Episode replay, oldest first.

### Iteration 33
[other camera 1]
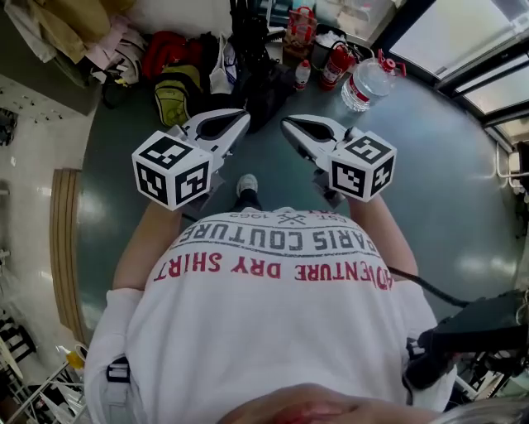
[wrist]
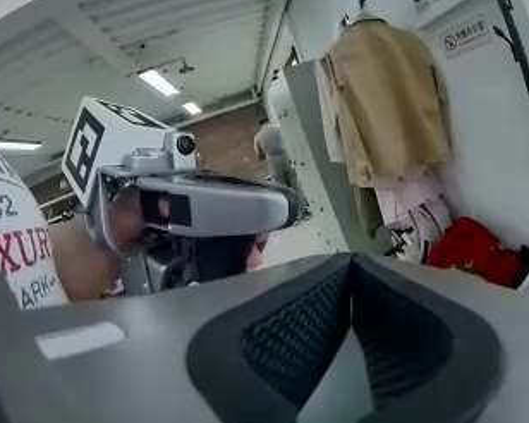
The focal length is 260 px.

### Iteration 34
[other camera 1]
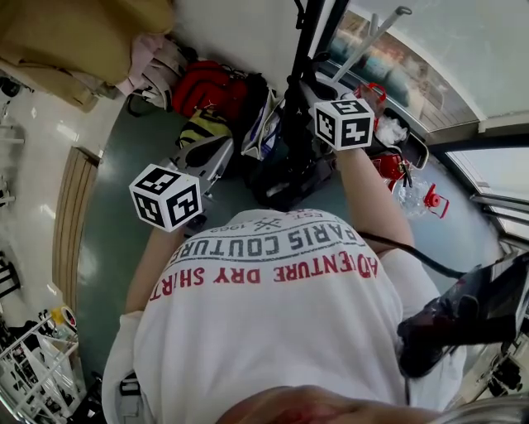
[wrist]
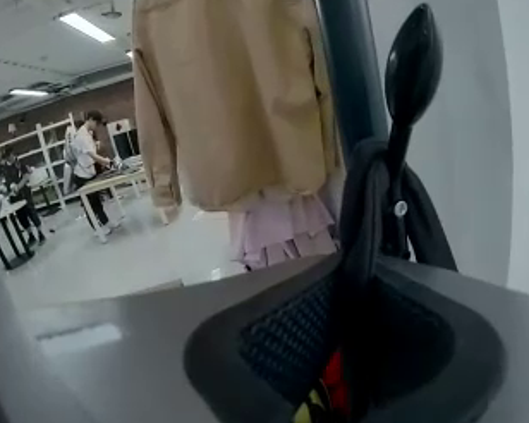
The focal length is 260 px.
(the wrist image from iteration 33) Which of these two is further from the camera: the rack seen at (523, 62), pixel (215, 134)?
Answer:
Pixel (215, 134)
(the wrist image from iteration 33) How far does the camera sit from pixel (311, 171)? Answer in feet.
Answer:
7.1 feet
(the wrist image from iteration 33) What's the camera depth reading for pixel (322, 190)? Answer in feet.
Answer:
7.0 feet
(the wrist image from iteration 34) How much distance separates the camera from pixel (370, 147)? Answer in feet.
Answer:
0.3 feet
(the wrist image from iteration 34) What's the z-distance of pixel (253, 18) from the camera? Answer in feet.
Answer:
1.8 feet
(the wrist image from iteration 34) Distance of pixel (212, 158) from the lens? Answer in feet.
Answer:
2.3 feet
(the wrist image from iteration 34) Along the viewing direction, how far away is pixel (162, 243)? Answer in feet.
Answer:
14.8 feet
